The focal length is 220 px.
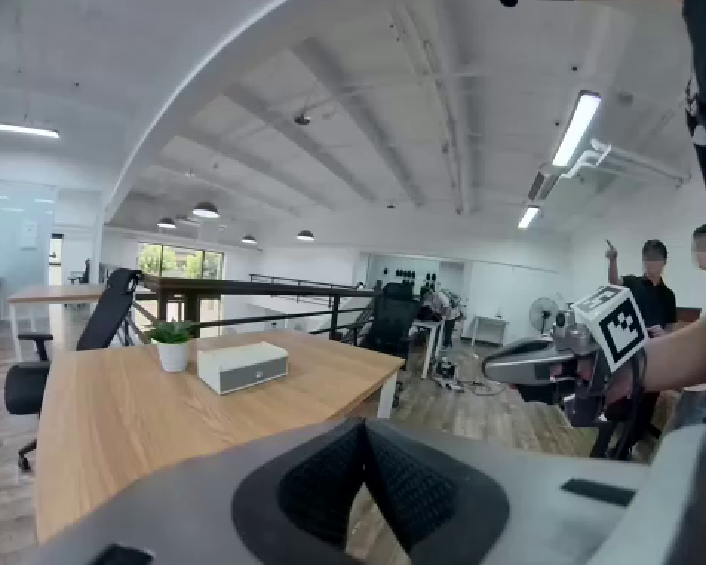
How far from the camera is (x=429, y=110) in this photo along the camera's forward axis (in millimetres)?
2681

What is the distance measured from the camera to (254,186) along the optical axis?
17.546 ft

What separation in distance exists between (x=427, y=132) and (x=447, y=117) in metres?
0.718

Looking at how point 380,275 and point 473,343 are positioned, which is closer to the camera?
point 473,343

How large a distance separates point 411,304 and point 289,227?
17.652 ft

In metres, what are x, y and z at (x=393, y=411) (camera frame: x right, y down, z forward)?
(0.383, 1.217, 1.882)

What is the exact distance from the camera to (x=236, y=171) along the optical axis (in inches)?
182.23

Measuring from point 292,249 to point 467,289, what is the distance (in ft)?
16.191

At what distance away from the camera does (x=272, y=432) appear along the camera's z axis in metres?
0.403

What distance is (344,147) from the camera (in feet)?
13.188

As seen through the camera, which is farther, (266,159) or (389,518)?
(266,159)

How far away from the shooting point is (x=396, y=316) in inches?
90.37

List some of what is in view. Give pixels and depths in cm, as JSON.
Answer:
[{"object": "box", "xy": [243, 367], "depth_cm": 56.8}]

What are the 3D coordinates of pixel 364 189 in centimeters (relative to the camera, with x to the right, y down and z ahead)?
(26.6, -235.7, 549.8)

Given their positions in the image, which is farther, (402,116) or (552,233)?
(552,233)

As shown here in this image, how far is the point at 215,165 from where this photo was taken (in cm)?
425.1

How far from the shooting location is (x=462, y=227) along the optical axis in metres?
5.407

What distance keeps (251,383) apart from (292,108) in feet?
13.054
